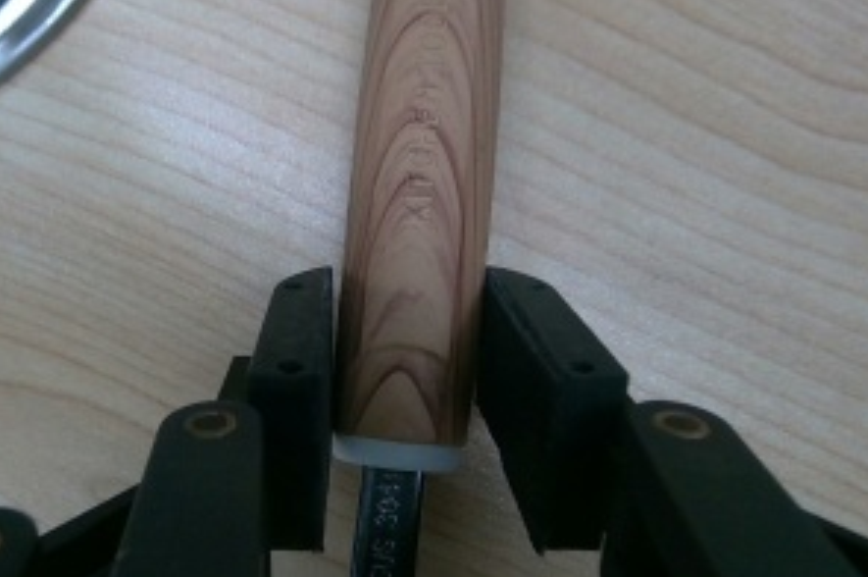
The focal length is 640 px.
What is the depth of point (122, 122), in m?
0.118
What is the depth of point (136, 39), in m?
0.120
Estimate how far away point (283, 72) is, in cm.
11.9
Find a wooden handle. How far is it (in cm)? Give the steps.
Position in the image: (422, 175)
Edges: (355, 176), (490, 189)
Apparent span = sqrt((490 - 355)^2 + (189 - 176)^2) = 136 px
Actual span ≈ 1.9 cm
Distance from the camera = focal length * actual span / apparent span = 640 * 1.9 / 136 = 8.9 cm
